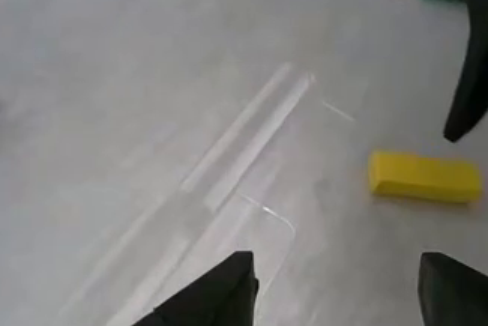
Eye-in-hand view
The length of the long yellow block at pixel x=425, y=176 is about 3.1 inches.
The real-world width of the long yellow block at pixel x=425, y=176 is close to 1.2 inches.
